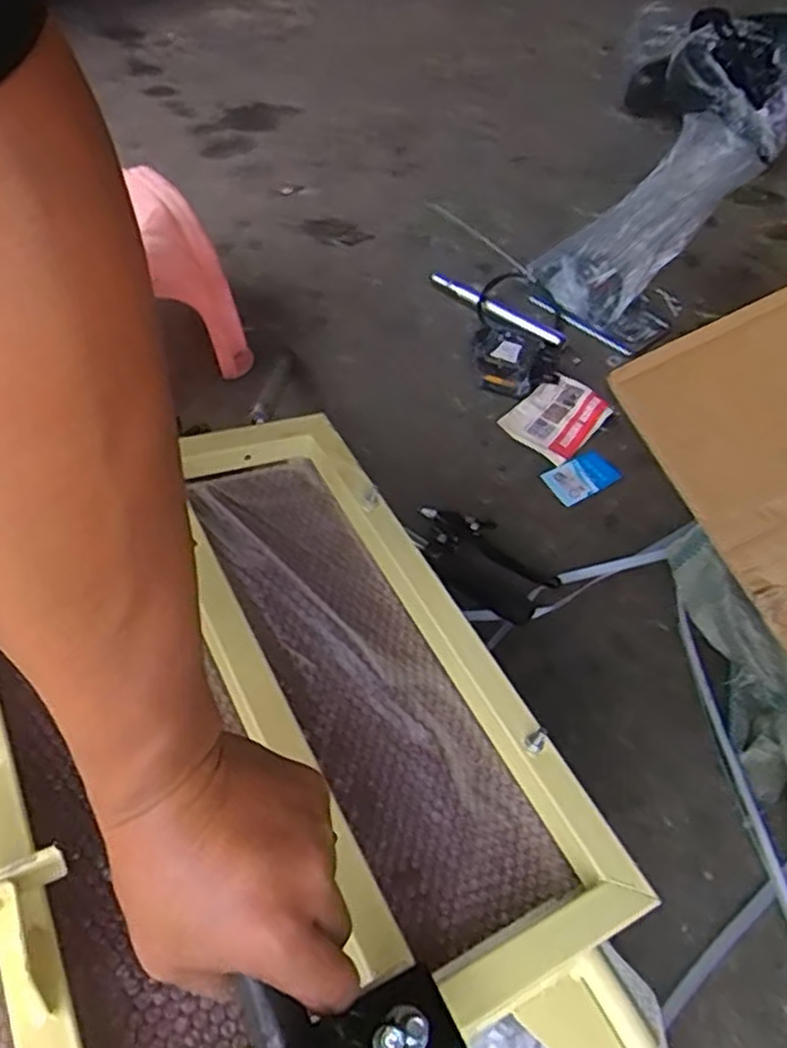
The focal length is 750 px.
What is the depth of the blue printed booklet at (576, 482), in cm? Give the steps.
Edges: (553, 495), (612, 464)
Real size ≈ 8.4 cm
Size in pixels = √((612 - 553)² + (495 - 464)²) = 67 px
Distance from the camera = focal length · real size / size in pixels = 750 · 8.4 / 67 = 94.0 cm
